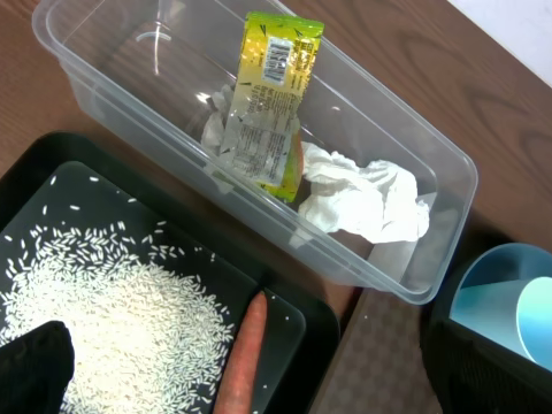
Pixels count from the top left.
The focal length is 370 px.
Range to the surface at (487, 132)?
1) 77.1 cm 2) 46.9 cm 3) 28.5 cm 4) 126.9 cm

2) 46.9 cm

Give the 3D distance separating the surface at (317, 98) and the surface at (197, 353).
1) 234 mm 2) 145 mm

1) 234 mm

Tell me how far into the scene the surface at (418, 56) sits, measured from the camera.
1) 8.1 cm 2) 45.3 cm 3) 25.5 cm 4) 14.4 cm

2) 45.3 cm

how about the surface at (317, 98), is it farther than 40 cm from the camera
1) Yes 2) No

2) No

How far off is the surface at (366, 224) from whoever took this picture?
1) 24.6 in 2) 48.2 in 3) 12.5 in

3) 12.5 in

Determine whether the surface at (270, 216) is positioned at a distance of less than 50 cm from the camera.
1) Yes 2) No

1) Yes

